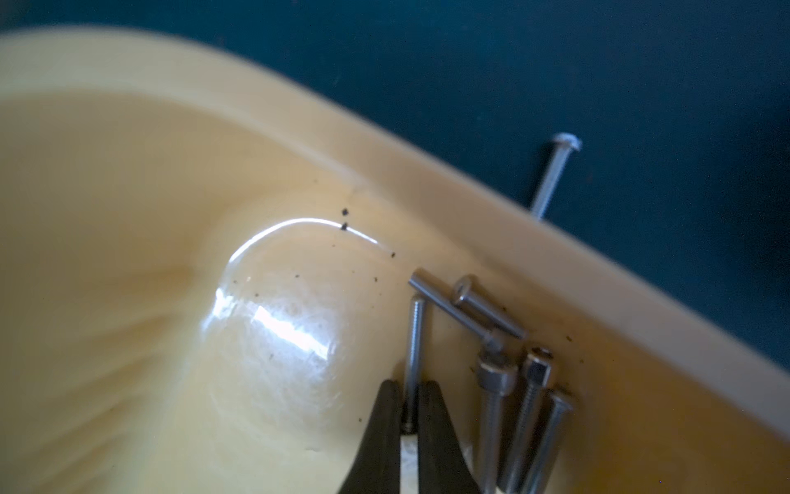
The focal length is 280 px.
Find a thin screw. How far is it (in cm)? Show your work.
Location: (418, 301)
Edge pixels: (408, 433), (419, 295)
Apparent span = sqrt((419 - 408)^2 + (433 - 295)^2) = 138 px
Physical span: about 4.3 cm
Distance = focal length * physical span / apparent span = 280 * 4.3 / 138 = 8.7 cm
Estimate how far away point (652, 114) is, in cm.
9.0
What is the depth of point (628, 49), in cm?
8.8
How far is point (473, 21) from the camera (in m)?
0.089
